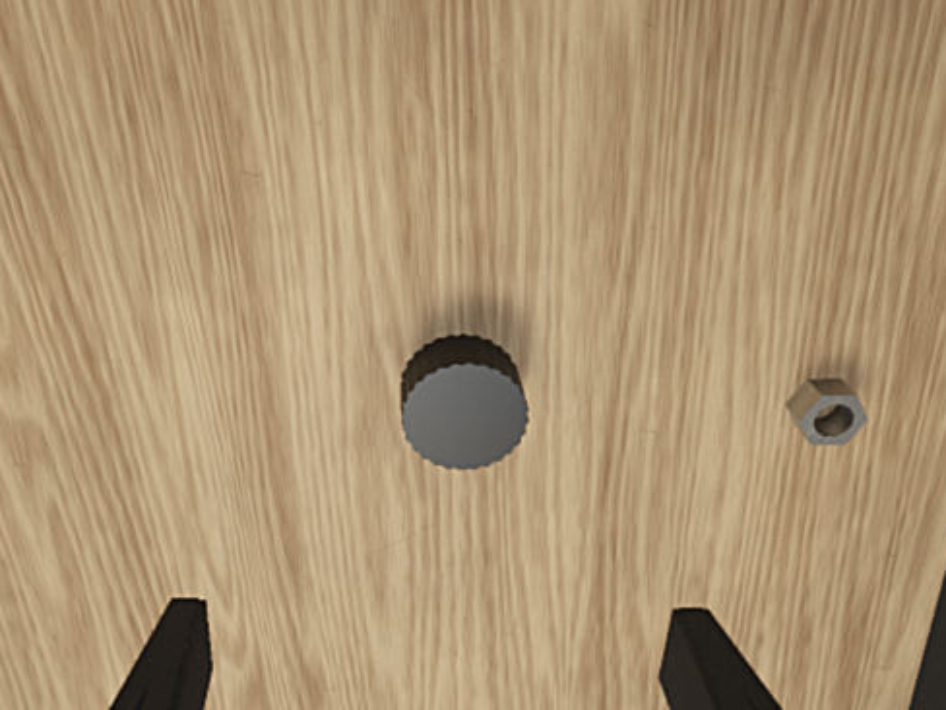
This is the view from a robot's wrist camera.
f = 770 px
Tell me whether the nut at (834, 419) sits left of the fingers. No.
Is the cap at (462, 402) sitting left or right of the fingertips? Right.
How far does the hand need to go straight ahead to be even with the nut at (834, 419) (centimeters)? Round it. 9 cm.
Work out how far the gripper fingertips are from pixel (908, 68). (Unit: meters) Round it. 0.17 m.
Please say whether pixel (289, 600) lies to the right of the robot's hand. No.
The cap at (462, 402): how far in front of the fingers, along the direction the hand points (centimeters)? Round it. 8 cm.
